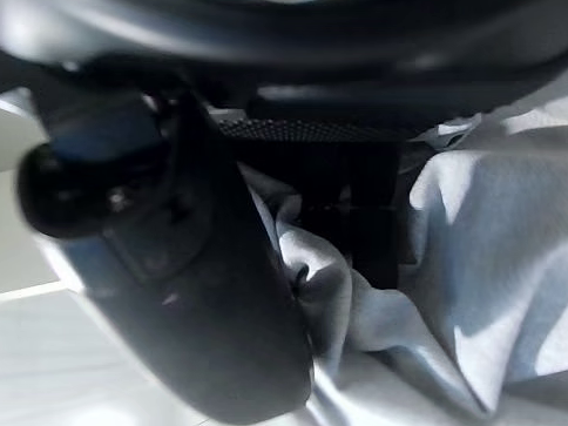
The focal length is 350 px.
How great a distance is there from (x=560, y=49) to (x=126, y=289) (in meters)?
0.086

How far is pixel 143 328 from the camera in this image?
68 millimetres

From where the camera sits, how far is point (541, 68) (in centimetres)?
6.4

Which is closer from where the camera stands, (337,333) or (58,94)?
(58,94)

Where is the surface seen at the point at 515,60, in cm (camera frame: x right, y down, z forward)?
(3.9, -2.6, 6.1)

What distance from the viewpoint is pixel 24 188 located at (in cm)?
5.9

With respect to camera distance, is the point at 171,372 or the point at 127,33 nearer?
the point at 127,33

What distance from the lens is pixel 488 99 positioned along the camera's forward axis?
68 mm

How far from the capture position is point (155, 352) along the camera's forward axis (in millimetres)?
72

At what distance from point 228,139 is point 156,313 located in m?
0.046

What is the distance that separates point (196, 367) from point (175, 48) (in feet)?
0.205

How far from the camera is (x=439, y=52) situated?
5.6 cm

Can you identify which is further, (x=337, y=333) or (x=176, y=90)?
(x=337, y=333)

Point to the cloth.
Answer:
(518, 272)

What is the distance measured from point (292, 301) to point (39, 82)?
64 millimetres

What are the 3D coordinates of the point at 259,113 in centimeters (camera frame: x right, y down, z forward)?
(-0.5, -1.9, 6.9)

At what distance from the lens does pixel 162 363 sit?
0.074m

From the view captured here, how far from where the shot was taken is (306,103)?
67mm
